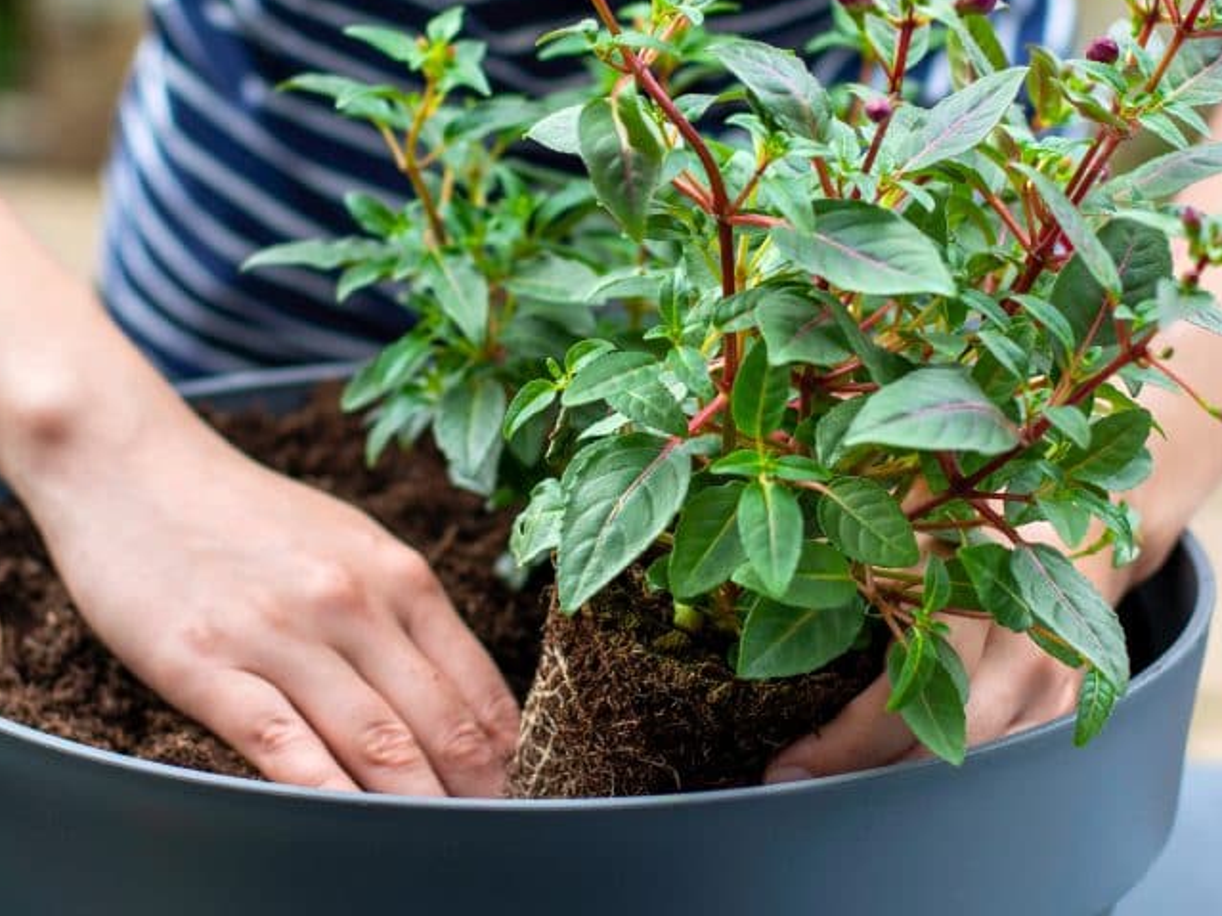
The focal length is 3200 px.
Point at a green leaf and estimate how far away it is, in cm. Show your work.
Location: (867, 249)
Endpoints: (775, 230), (951, 272)
Size in the image = √((951 − 775)² + (272 − 230)²) = 181 px
True size ≈ 4.8 cm
Distance = focal length × true size / size in the image = 3200 × 4.8 / 181 = 84.9 cm
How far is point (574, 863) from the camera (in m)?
0.872
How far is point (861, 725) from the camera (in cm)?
92.9
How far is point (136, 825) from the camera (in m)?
0.894
